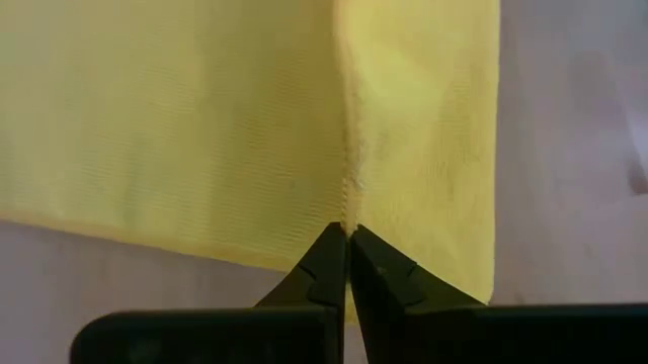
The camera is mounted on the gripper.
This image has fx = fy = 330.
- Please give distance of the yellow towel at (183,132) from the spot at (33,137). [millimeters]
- about 68 mm
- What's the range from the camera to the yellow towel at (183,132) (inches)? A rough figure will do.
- about 6 in
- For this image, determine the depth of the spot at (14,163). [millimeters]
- about 148 mm
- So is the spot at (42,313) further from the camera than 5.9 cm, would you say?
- yes
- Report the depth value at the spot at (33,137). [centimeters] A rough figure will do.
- about 15 cm
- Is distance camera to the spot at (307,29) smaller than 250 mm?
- yes
